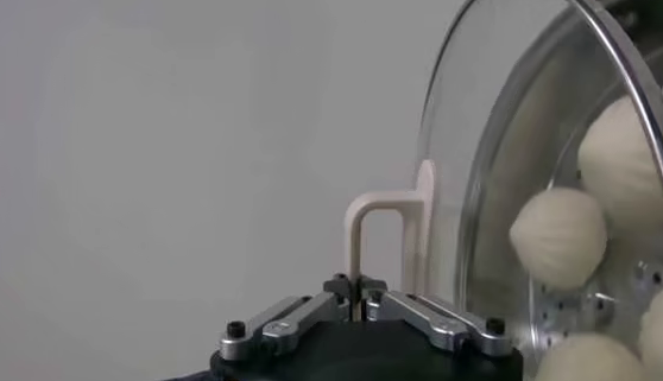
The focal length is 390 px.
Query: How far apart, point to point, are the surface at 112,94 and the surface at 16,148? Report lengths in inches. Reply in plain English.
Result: The surface at 112,94 and the surface at 16,148 sit about 6.9 in from each other.
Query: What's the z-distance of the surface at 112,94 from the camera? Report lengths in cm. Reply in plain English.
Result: Looking through the camera, the surface at 112,94 is about 56.4 cm away.
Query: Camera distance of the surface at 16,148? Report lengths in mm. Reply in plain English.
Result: The surface at 16,148 lies at roughly 582 mm from the camera.
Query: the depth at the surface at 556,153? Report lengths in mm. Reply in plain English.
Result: From the viewpoint of this photo, the surface at 556,153 is 309 mm away.
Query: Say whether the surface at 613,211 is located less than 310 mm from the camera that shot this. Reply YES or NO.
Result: YES.
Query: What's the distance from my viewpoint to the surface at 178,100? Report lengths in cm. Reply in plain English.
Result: From the viewpoint of this photo, the surface at 178,100 is 56.1 cm away.
